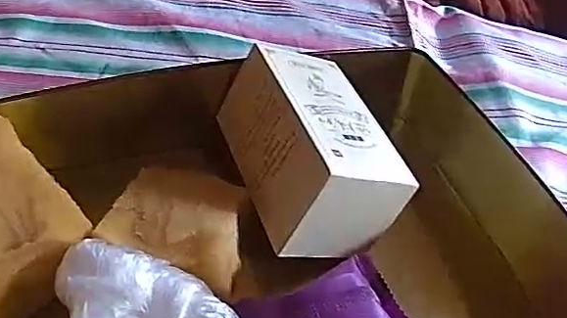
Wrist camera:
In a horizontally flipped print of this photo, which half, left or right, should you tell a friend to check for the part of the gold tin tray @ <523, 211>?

left

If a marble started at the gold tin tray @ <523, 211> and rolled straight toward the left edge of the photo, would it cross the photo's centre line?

yes

